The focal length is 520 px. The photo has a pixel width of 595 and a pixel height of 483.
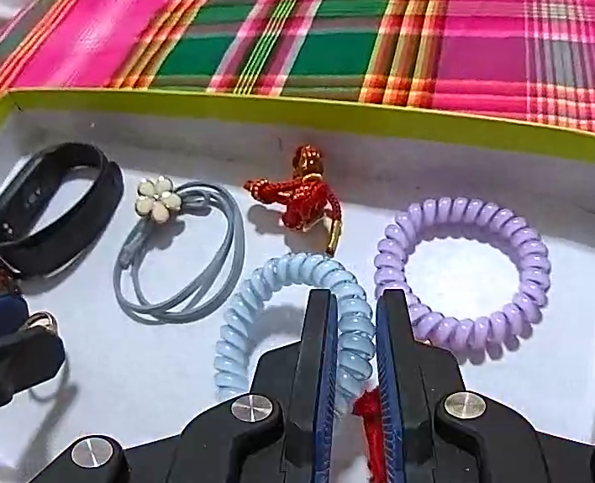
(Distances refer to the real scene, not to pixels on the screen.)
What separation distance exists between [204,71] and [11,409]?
0.585 feet

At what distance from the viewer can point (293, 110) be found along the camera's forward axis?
6.73 inches

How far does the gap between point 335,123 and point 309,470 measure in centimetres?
12.0

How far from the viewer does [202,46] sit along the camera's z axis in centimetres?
25.8

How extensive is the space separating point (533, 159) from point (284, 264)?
8.1 centimetres

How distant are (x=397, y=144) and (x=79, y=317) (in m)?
0.130

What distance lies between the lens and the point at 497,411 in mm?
79

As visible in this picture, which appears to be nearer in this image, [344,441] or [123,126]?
[344,441]

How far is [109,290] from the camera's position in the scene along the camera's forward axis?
0.183m

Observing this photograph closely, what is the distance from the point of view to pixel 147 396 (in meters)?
0.157

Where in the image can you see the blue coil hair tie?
(292, 327)

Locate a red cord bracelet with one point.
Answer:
[375,442]

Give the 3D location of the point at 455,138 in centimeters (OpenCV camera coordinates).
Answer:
(4.9, -3.1, 15.2)

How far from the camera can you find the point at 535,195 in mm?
151

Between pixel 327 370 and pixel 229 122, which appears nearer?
pixel 327 370

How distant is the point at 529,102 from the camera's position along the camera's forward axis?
0.185m

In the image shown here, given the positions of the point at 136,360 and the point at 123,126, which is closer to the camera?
the point at 136,360

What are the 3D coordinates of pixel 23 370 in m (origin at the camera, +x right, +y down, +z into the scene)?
(-0.085, 0.042, 0.142)

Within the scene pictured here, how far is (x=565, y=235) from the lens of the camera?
0.150 meters
